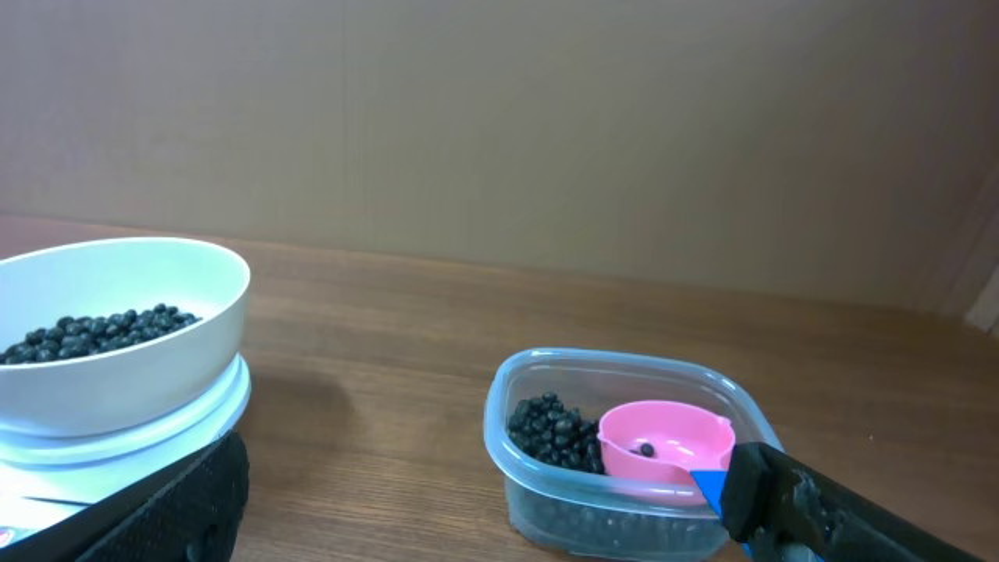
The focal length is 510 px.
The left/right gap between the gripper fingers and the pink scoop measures 120 mm to the right.
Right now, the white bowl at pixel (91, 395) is 261 mm from the gripper tips.
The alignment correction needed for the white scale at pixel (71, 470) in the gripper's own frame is 236 mm to the left and 141 mm down.
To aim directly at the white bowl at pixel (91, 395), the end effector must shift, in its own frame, down.
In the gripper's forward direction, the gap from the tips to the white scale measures 135 mm.
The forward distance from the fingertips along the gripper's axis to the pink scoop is 175 mm.
